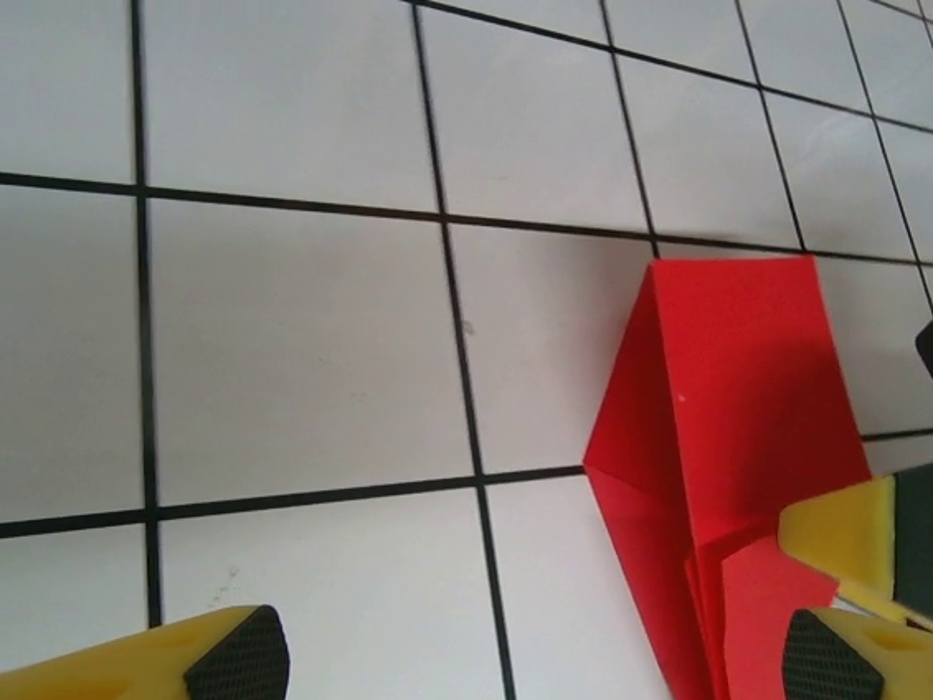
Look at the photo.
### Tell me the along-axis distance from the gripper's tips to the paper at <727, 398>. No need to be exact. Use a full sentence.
The approach depth from the fingertips to the paper at <727, 398> is about 0.14 m.

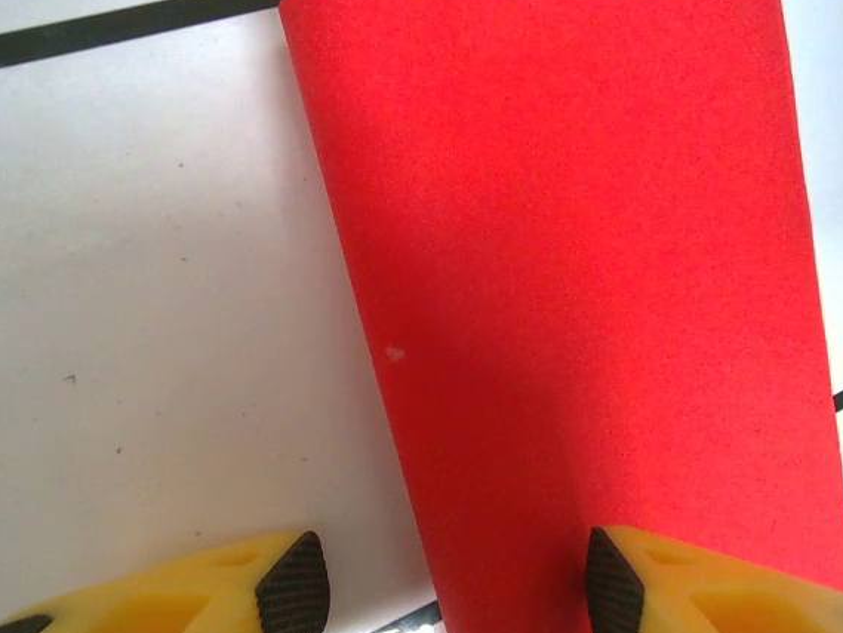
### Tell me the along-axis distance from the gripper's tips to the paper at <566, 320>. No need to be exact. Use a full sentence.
The approach depth from the fingertips to the paper at <566, 320> is about 0.02 m.

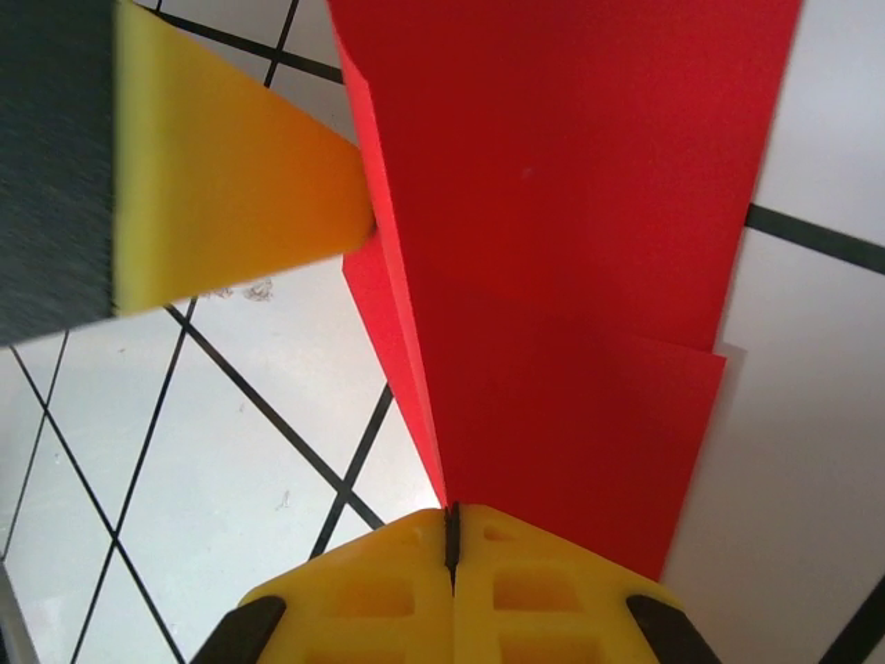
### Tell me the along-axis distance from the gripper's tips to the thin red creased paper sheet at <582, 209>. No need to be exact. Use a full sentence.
The approach depth from the fingertips to the thin red creased paper sheet at <582, 209> is about 0.03 m.

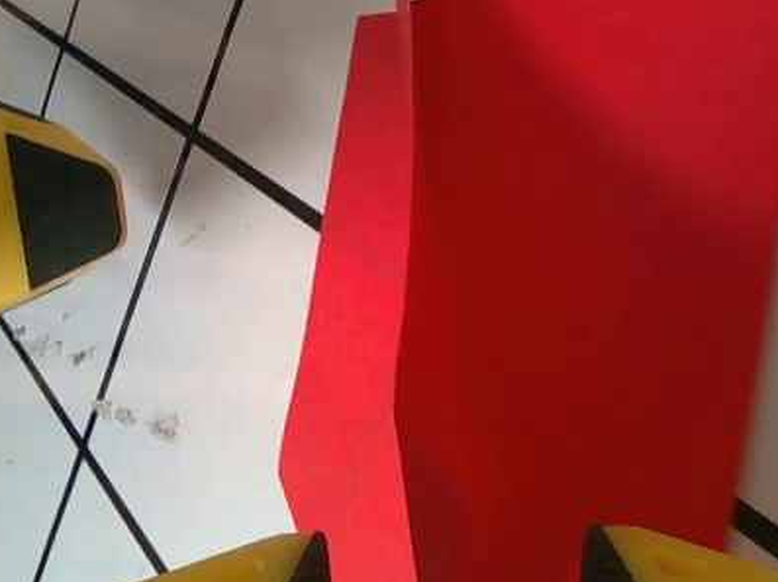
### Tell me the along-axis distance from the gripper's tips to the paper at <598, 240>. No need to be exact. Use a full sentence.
The approach depth from the fingertips to the paper at <598, 240> is about 0.05 m.

